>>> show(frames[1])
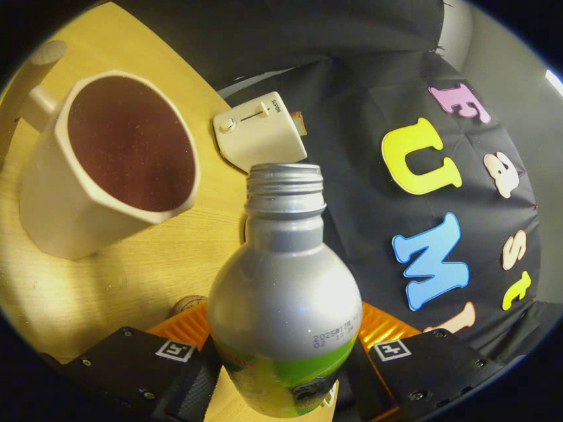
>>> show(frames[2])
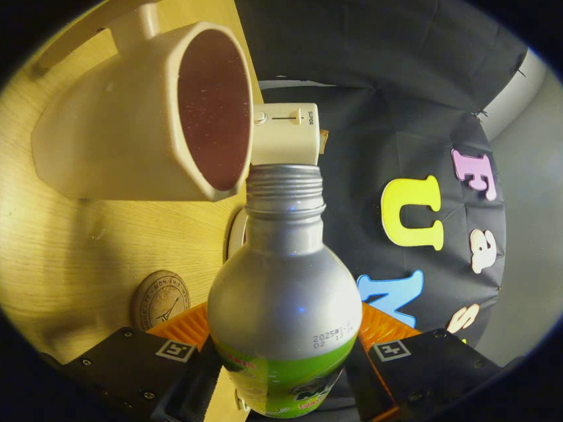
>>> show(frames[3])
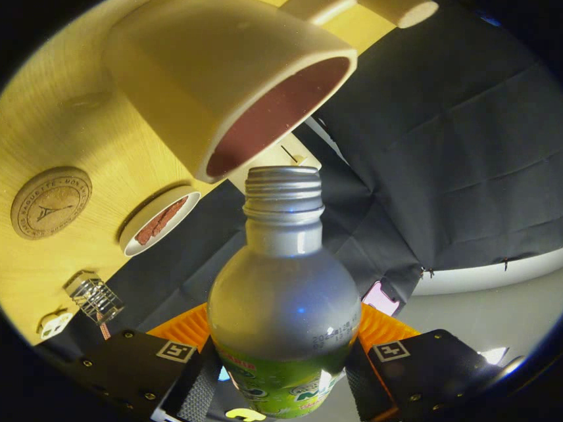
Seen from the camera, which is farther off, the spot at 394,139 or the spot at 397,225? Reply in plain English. I'd go with the spot at 397,225.
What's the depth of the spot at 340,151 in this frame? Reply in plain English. It's 90.6 centimeters away.
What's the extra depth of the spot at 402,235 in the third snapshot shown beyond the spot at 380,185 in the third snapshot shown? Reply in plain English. By about 14.1 centimeters.
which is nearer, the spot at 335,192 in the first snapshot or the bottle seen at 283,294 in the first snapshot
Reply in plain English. It's the bottle seen at 283,294 in the first snapshot.
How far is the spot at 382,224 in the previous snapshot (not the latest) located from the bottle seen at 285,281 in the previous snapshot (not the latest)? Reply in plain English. Approximately 67.8 centimeters.
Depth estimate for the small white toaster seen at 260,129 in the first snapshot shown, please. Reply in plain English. Its depth is about 36.2 centimeters.
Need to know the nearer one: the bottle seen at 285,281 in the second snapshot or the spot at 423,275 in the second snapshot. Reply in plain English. The bottle seen at 285,281 in the second snapshot sits closer.
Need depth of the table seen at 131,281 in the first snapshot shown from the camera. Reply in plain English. I'd say 11.1 centimeters.
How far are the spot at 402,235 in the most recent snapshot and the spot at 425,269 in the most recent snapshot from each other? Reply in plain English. I'd say 42.5 centimeters.
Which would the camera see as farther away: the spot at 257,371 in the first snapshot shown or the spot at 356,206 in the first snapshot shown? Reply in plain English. the spot at 356,206 in the first snapshot shown
